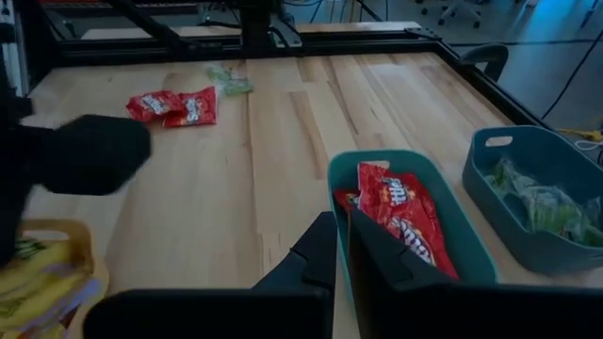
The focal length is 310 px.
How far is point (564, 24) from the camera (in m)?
3.235
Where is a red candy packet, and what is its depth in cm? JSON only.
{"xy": [152, 104], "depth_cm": 43.4}
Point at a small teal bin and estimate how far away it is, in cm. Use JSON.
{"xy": [545, 156], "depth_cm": 33.8}
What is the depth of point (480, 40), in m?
2.868
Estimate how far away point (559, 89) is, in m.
2.253
